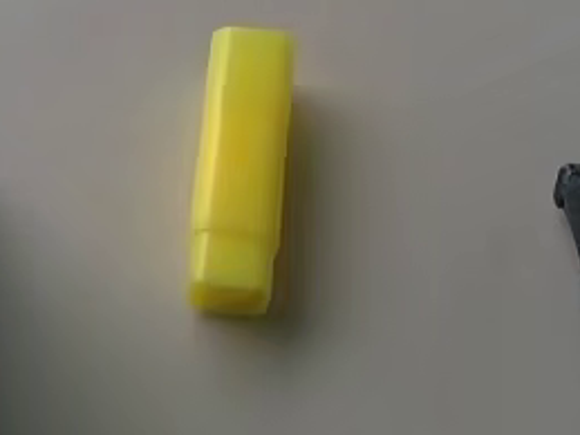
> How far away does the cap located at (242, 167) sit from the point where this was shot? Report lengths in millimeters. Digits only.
94
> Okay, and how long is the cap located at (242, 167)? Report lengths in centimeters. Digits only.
3.2
